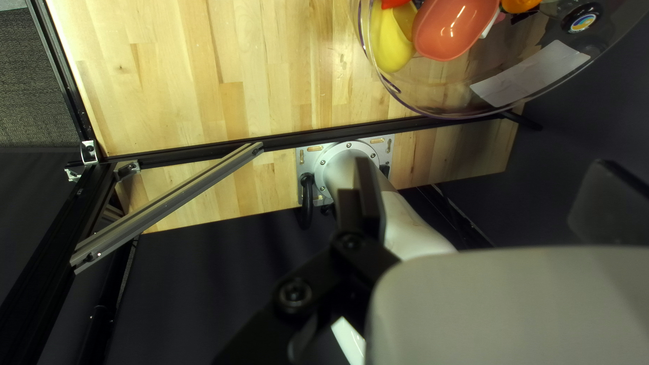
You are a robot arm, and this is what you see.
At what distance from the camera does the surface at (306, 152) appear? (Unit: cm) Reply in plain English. Relative to the camera, the surface at (306, 152) sits at a depth of 63.6cm.
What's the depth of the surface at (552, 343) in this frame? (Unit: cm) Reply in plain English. Looking through the camera, the surface at (552, 343) is about 6.0cm away.
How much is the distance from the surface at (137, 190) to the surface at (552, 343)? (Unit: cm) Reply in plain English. The direct distance between the surface at (137, 190) and the surface at (552, 343) works out to 62.6cm.
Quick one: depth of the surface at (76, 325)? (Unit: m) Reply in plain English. The surface at (76, 325) sits 0.689m from the camera.
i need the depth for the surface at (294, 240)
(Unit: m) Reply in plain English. The estimated depth of the surface at (294, 240) from the camera is 0.929m.
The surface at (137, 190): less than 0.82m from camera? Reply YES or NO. YES
